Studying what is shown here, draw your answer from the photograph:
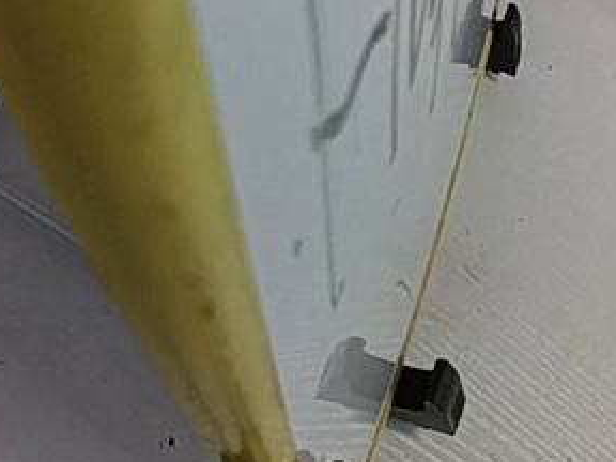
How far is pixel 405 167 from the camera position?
0.26 meters

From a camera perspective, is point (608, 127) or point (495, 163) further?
point (608, 127)

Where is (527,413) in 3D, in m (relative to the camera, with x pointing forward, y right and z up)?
(0.243, 0.076, -0.065)

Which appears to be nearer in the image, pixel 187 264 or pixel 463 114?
pixel 187 264

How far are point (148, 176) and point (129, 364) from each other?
159 mm

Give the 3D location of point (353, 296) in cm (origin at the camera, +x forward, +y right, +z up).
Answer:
(23.3, 1.5, -2.1)

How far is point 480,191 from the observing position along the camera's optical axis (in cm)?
27.4

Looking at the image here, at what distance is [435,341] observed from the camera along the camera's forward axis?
24.1cm

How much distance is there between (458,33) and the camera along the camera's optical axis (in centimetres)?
28.8

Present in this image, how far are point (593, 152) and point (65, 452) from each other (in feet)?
0.81

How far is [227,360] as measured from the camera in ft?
0.22

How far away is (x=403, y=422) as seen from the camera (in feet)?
0.74

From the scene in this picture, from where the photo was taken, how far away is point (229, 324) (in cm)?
6.5

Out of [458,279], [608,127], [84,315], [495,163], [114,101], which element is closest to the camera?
[114,101]

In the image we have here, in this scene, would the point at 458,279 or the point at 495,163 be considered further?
the point at 495,163

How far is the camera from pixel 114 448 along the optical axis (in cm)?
19.2

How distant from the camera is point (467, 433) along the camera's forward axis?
0.23m

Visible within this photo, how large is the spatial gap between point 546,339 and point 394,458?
78 millimetres

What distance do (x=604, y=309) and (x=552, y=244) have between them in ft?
0.11

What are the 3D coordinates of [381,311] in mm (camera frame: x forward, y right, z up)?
(241, 24, -27)

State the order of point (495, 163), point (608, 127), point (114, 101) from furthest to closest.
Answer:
point (608, 127) > point (495, 163) > point (114, 101)

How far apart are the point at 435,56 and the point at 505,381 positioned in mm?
121

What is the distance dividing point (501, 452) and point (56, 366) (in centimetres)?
14.4
